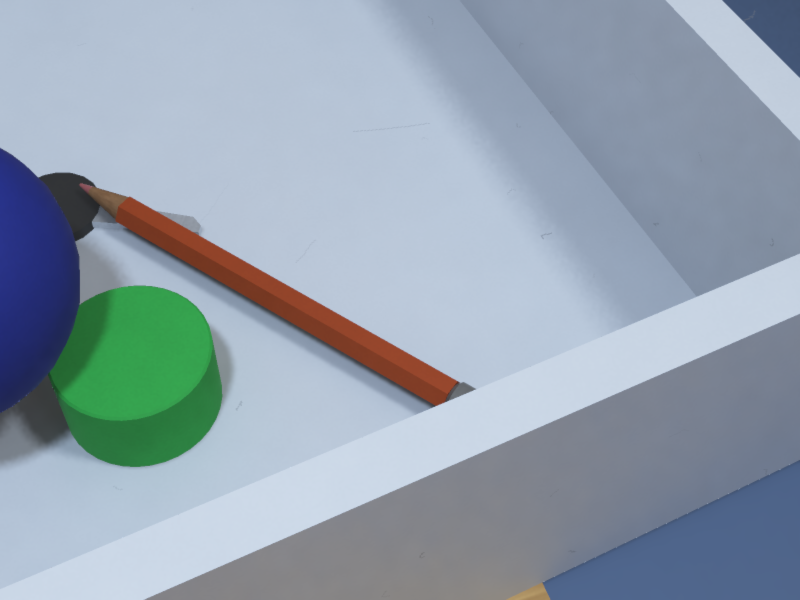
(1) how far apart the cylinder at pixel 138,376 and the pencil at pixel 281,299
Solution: 5 cm
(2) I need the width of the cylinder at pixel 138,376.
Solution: 4 cm
